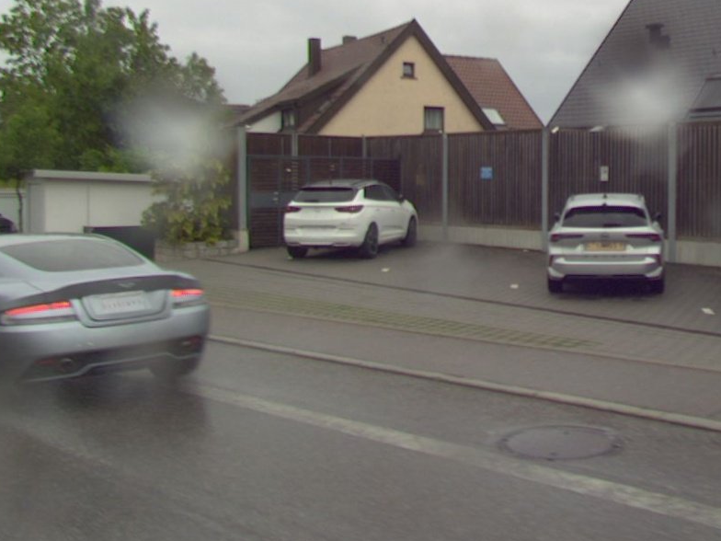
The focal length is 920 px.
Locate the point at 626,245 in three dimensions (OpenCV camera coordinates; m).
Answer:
(3.73, -0.33, 12.51)

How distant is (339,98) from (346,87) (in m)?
0.88

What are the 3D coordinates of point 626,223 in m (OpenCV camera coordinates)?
(3.74, -0.63, 12.53)

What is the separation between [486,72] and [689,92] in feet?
65.0

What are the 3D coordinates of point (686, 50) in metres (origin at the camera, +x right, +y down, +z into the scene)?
(10.75, -7.09, 28.84)

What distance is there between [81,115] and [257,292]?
3006 cm

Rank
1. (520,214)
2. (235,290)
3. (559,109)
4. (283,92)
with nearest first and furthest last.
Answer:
(235,290)
(520,214)
(559,109)
(283,92)

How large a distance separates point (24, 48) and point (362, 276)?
35267 millimetres

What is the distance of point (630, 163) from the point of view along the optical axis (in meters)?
17.8

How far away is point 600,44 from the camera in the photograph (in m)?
32.3

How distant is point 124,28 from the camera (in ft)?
158

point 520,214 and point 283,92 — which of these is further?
point 283,92

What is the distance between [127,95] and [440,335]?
2759cm

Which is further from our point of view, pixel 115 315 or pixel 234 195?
pixel 234 195

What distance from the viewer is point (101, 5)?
148 feet

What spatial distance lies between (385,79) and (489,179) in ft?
59.4

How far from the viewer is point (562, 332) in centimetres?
1016

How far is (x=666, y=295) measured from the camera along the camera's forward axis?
42.6 ft

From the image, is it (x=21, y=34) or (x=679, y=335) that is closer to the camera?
(x=679, y=335)

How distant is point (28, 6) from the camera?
4621 cm

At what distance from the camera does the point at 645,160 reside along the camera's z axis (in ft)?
57.5

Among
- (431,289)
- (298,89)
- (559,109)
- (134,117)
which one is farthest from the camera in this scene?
(298,89)

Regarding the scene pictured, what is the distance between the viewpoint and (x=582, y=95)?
30932mm
